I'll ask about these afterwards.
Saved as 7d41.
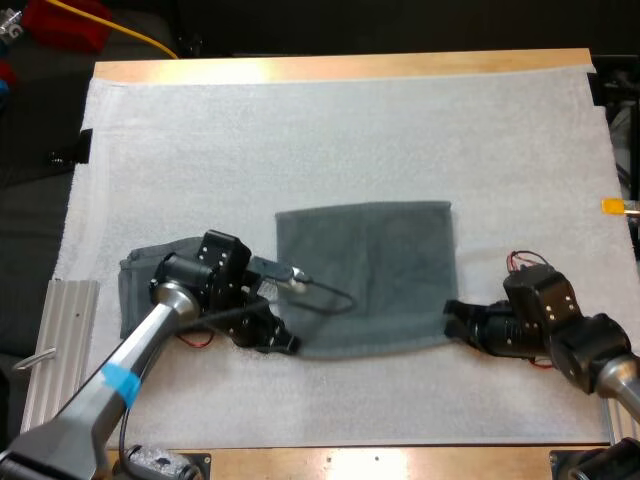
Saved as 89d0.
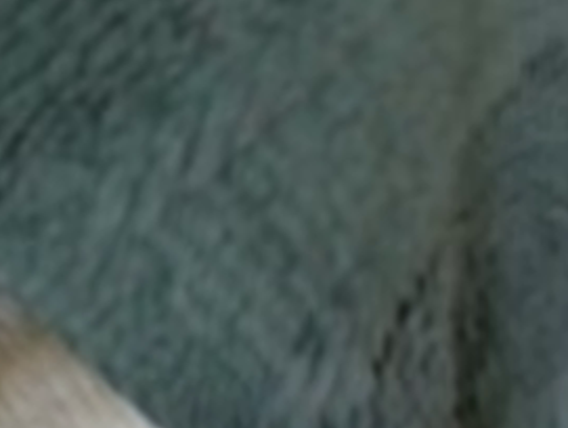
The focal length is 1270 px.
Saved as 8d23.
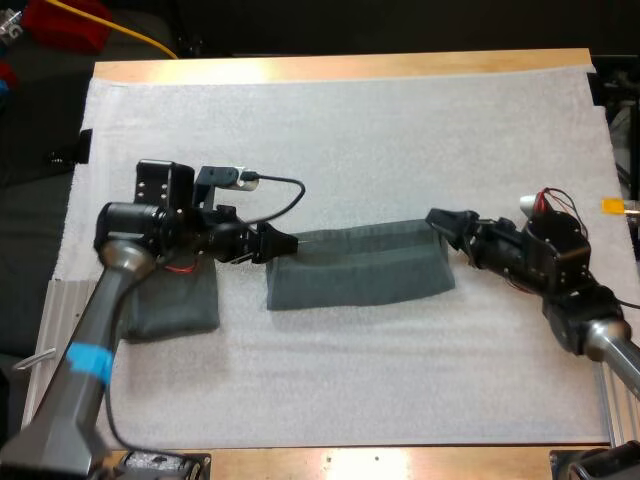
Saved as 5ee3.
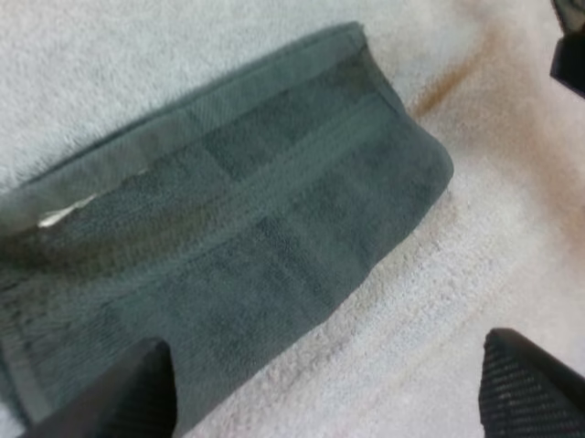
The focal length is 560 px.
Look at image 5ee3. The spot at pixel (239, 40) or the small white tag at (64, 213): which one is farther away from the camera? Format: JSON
{"estimate": "spot at pixel (239, 40)"}
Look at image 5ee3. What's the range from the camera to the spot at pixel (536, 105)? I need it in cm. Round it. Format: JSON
{"estimate_cm": 49}
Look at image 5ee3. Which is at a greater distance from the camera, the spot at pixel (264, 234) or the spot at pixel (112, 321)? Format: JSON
{"estimate": "spot at pixel (264, 234)"}
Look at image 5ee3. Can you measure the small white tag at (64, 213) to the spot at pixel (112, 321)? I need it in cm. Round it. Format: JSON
{"estimate_cm": 5}
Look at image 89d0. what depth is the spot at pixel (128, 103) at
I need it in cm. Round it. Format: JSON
{"estimate_cm": 11}
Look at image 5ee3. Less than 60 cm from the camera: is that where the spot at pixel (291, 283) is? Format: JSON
{"estimate": true}
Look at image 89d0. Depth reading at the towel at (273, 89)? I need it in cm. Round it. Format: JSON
{"estimate_cm": 11}
